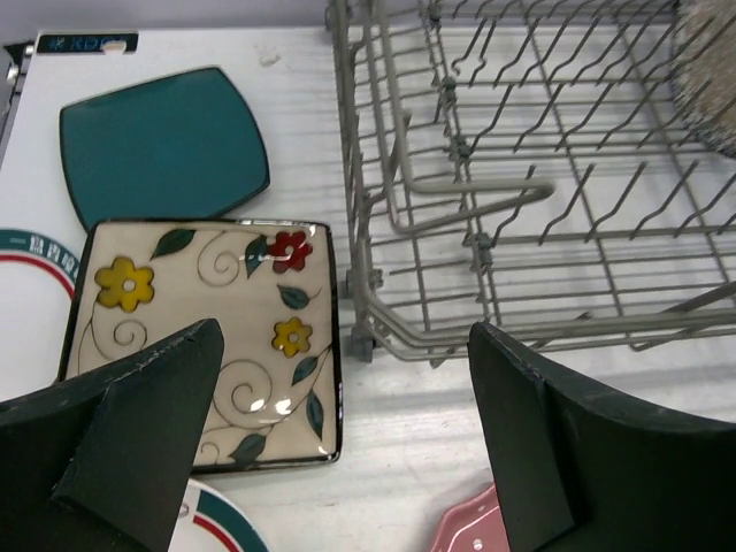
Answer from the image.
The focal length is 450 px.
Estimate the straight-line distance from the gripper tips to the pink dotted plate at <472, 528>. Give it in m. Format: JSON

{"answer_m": 0.262}

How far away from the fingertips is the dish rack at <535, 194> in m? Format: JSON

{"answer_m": 0.102}

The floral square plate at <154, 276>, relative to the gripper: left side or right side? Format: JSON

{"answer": "left"}

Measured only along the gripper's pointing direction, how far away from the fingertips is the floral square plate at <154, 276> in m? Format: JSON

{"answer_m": 0.162}

